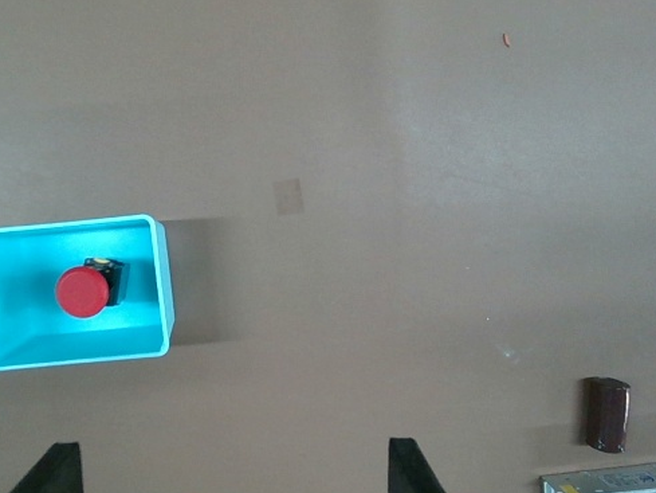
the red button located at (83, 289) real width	38 mm
